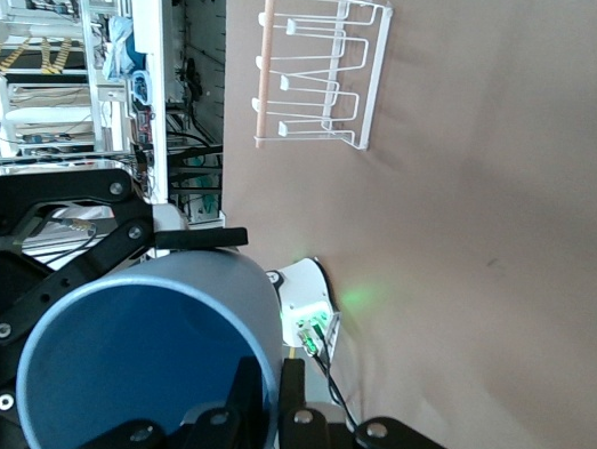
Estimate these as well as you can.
1. Give me the range from the camera to the spot at (184, 336). Tell me briefly.
It's 213 mm away.
2. If I drew a straight line from the spot at (184, 336) to the spot at (581, 365), how long would it be? Tell me briefly.
Just about 474 mm.
3. Please compute the straight-line distance between the spot at (66, 183) and the spot at (255, 366). Tell me briefly.
Just about 132 mm.
4. Checking: how far is the spot at (495, 334) from my camera right now? Tell me briefly.
Around 591 mm.
5. Range to the spot at (66, 183)? Tell me briefly.
Depth: 211 mm.
6. Verify: the spot at (574, 101) has smaller depth from the camera than the spot at (255, 366).
no
